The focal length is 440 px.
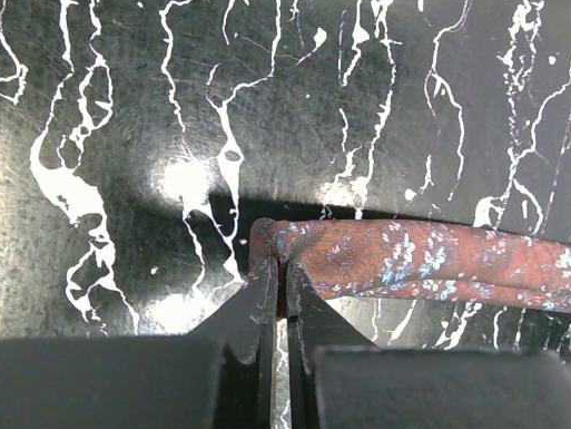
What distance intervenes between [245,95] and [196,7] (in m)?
0.038

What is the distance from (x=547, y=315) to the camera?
11.37 inches

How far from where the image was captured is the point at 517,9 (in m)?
0.234

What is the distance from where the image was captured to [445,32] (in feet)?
0.715

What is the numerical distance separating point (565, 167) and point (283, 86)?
20.1 cm

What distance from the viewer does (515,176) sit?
0.836 feet

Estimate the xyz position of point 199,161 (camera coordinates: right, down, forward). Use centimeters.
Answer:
(-3.5, -2.2, 17.9)

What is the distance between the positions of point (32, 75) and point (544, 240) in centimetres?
29.0

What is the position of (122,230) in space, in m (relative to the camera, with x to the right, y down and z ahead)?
(-0.064, 0.006, 0.171)

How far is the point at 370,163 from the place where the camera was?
0.212m

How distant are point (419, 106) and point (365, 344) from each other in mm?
169

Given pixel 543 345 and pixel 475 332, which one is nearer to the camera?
pixel 475 332

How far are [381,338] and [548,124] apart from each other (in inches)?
9.42

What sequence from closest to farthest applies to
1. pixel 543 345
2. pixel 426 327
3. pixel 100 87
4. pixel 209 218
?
pixel 100 87 → pixel 209 218 → pixel 426 327 → pixel 543 345

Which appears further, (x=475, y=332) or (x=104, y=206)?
(x=475, y=332)

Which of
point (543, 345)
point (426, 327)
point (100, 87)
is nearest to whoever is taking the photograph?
point (100, 87)

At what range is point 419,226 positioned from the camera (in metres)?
0.212

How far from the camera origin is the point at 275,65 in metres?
0.185

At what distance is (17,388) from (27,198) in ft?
0.477

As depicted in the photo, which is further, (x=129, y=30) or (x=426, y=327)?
(x=426, y=327)

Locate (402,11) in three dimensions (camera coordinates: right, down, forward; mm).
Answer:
(56, -97, 206)

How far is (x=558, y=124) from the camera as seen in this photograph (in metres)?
0.263

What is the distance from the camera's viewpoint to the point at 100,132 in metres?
0.162
